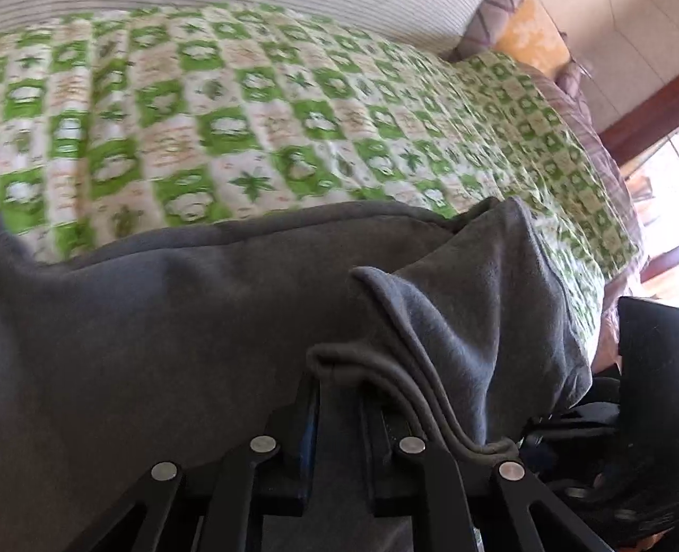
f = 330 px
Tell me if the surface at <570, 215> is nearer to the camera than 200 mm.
no

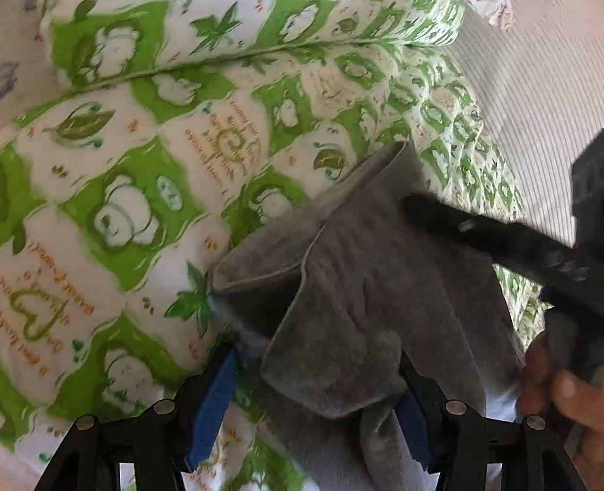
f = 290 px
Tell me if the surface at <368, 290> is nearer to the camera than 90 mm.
no

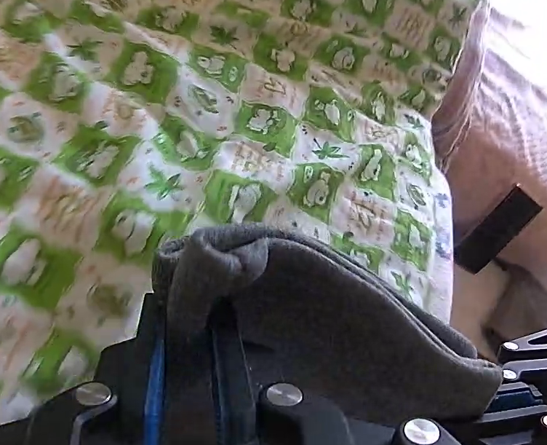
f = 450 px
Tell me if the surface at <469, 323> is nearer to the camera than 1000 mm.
yes

